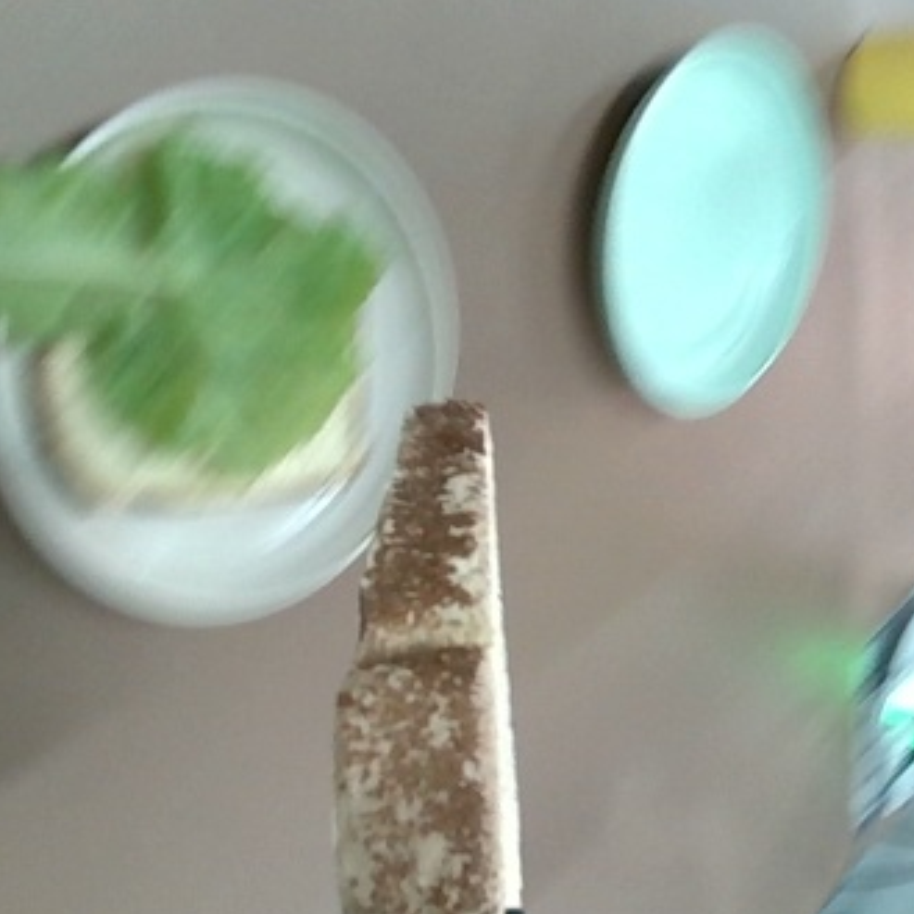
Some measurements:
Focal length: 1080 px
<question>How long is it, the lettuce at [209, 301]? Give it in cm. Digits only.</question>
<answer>15.2</answer>
